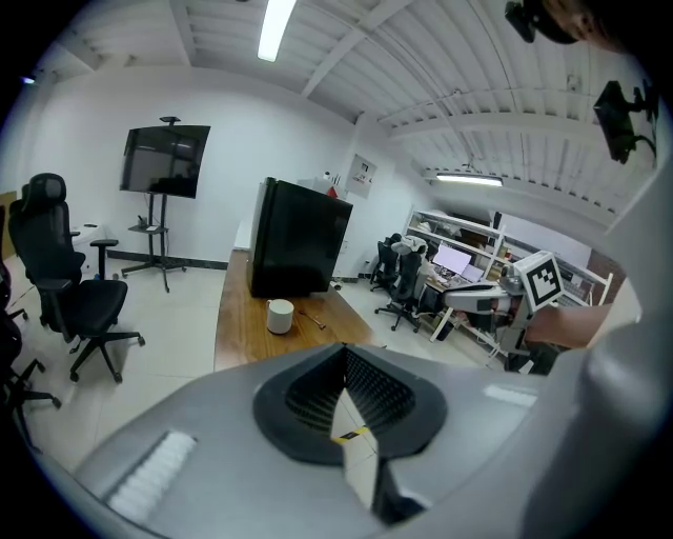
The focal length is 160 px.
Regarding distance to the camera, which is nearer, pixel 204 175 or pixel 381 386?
pixel 381 386

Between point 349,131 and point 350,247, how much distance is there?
1.934 meters

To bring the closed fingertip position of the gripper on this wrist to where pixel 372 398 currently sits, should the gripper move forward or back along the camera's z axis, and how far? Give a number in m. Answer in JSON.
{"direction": "back", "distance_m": 0.033}

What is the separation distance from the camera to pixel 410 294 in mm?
1854

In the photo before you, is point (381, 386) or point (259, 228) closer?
point (381, 386)

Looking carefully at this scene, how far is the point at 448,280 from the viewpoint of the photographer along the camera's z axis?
2180 millimetres

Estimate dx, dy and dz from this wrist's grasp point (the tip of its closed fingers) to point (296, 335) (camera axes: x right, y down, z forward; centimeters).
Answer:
(-15.7, 18.4, 41.1)

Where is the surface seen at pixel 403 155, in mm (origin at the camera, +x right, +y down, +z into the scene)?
(1292, -2250, 2650)

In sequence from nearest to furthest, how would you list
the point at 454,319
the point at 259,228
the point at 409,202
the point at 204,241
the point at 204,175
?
the point at 259,228
the point at 204,175
the point at 204,241
the point at 454,319
the point at 409,202

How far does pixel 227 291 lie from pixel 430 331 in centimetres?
261.6

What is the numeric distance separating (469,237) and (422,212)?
6.727 ft

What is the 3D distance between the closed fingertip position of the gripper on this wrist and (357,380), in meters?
0.028

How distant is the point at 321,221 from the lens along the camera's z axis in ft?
2.123

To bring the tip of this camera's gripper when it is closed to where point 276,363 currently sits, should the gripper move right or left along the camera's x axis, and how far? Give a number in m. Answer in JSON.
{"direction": "left", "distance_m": 0.042}

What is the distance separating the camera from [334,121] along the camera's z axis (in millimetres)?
1866

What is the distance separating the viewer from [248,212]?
1.881 metres

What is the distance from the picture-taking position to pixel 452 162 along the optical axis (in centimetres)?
236.0

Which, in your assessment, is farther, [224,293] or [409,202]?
[409,202]

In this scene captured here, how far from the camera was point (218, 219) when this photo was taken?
1731mm

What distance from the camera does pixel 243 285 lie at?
26.81 inches

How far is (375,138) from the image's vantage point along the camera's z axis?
2.177m

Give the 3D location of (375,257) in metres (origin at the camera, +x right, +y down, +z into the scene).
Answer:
(0.776, -0.216, 3.235)

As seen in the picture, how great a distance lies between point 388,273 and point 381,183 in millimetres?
1620

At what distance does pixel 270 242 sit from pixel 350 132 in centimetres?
253.4

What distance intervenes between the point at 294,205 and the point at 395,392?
2.011 feet

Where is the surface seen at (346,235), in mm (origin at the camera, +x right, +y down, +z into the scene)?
(132, -542, 2605)

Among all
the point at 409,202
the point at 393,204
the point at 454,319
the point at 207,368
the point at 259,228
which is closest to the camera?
the point at 259,228
